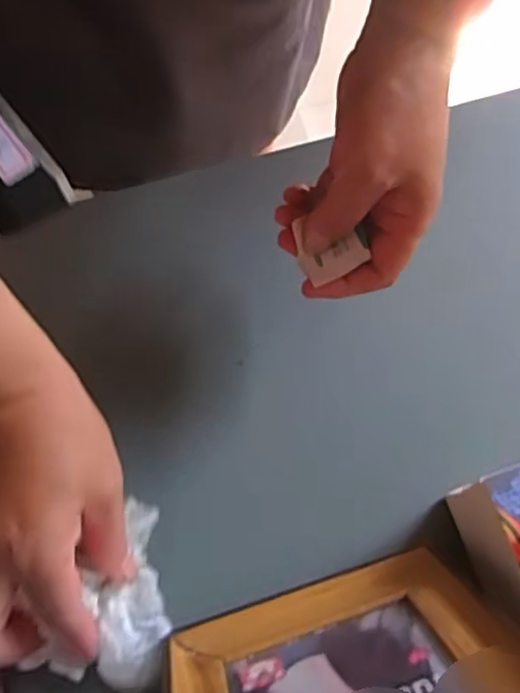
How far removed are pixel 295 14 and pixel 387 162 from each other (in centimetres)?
39.7

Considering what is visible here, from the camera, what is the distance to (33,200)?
263 mm

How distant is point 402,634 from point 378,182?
20.9 cm

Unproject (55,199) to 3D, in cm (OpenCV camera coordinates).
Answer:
(-8.4, -6.1, 26.7)

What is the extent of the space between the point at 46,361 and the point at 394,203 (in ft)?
0.589

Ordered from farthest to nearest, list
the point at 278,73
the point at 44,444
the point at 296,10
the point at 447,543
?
the point at 278,73 > the point at 296,10 > the point at 447,543 > the point at 44,444

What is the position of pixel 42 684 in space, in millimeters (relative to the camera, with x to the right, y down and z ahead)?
(-112, 173, 364)

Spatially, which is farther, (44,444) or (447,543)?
(447,543)

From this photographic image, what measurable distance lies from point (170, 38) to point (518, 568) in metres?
0.490

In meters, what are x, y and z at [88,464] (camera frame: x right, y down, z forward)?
(-0.077, 0.051, 0.305)

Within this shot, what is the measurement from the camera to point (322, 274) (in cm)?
34.5

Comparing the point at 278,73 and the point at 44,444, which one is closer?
the point at 44,444

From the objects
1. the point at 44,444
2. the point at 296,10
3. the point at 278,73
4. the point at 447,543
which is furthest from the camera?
the point at 278,73

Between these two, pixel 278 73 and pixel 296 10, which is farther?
pixel 278 73

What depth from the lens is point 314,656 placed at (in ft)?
1.057

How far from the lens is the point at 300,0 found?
0.592 metres

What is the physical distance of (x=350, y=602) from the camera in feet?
1.149

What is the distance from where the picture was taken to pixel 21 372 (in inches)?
11.28

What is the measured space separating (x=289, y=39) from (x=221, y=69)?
0.257ft

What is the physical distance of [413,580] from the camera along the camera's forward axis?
347 mm

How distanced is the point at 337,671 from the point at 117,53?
50.9 centimetres

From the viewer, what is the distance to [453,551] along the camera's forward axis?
1.232 ft

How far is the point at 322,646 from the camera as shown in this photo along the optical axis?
330mm
